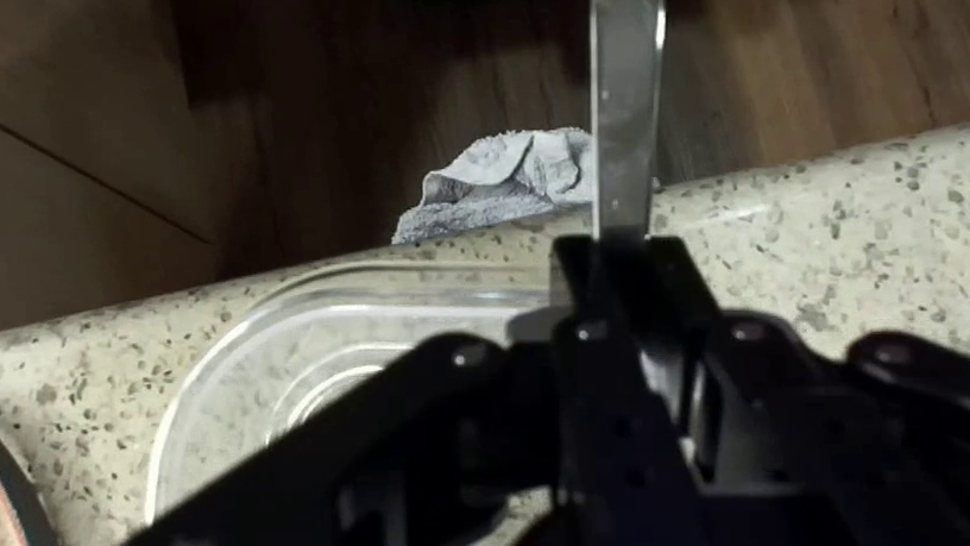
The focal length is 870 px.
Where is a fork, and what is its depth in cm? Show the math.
Location: (627, 96)
Edge pixels: (590, 96), (659, 96)
Size in pixels = 659 - 590 = 69 px
Physical size ≈ 1.2 cm
Distance from the camera = focal length × physical size / size in pixels = 870 × 1.2 / 69 = 15.1 cm
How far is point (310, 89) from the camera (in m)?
1.117
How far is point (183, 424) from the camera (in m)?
0.224
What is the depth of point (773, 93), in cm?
114.3
